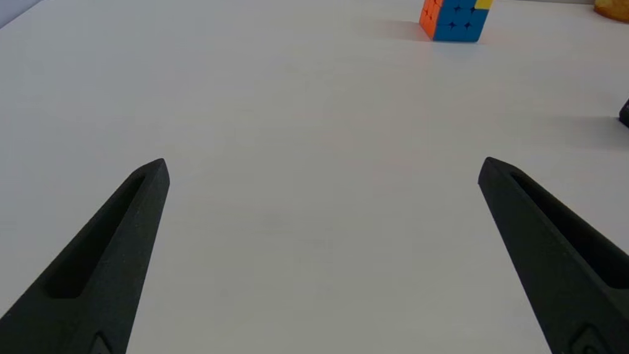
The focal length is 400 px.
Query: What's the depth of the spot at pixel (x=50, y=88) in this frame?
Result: 0.335 m
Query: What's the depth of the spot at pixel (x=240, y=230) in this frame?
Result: 0.231 m
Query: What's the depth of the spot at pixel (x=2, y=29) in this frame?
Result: 0.420 m
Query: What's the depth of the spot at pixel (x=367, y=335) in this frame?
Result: 0.188 m
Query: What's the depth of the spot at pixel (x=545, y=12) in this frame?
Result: 0.573 m
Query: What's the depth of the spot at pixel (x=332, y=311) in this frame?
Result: 0.195 m
